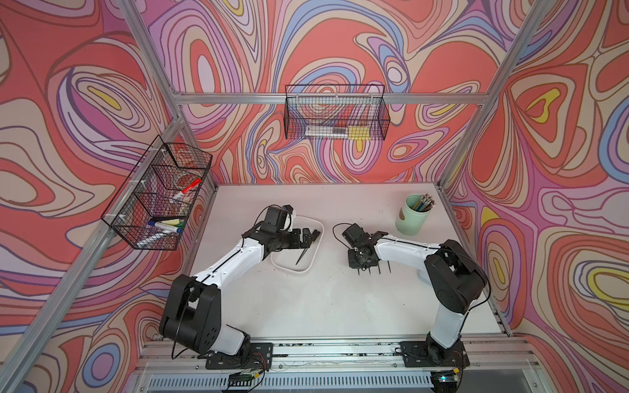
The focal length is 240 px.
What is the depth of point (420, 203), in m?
0.938
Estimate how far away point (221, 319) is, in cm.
47.0
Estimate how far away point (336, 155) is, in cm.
114.7
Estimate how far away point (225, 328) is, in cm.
55.5
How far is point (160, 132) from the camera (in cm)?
86.2
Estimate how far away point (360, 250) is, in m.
0.711
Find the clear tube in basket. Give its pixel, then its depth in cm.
(337, 132), 83.4 cm
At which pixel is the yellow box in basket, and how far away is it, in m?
(353, 130), 0.926 m
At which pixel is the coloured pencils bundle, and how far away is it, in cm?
(425, 202), 91.6 cm
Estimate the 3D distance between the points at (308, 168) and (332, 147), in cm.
16.3
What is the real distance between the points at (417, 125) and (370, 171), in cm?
30.0
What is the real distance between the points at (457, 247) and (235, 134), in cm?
93.8
